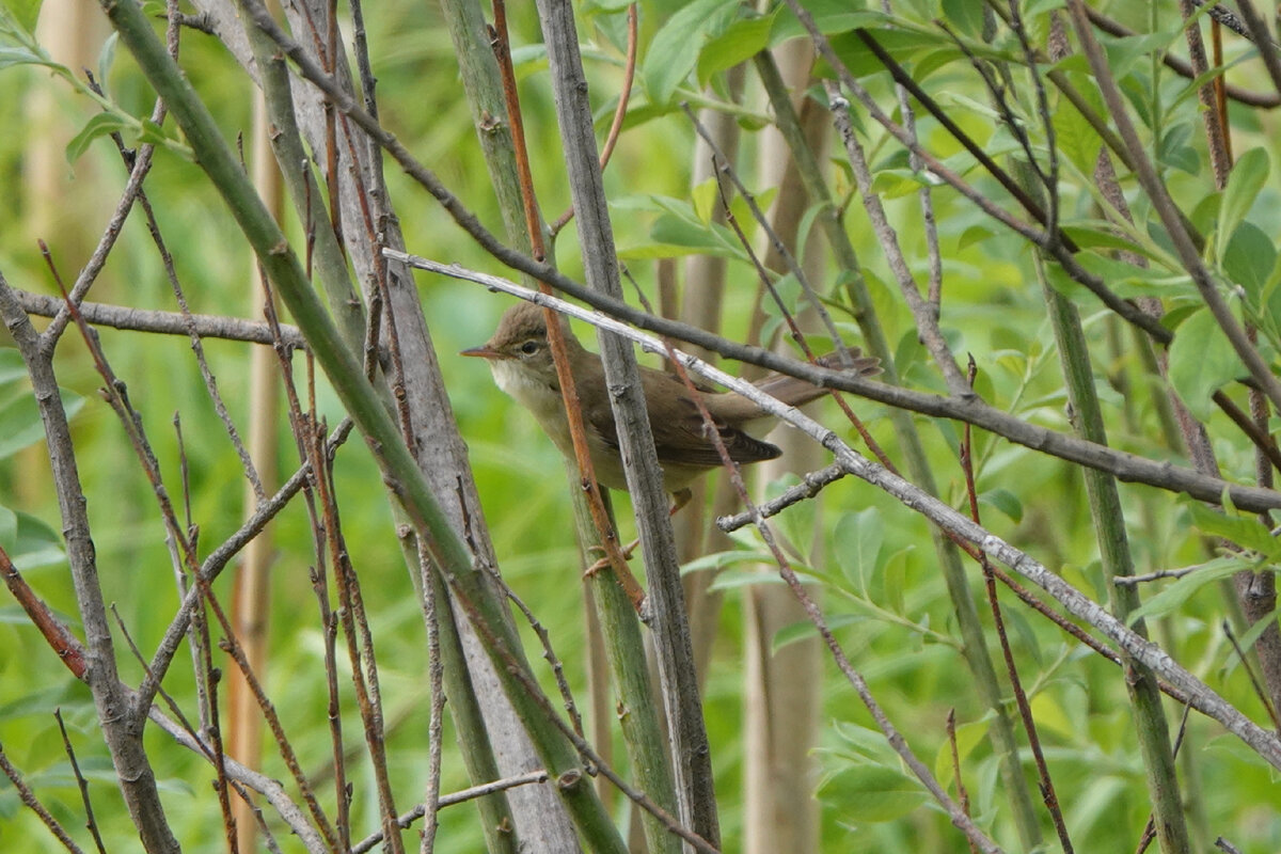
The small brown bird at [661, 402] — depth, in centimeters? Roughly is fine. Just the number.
64
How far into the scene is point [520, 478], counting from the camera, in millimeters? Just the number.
816
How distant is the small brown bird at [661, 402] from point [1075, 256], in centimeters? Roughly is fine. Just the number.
28
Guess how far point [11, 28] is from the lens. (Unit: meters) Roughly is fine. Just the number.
0.40
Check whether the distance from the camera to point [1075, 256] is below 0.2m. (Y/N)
N.
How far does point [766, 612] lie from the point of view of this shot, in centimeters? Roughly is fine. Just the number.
49
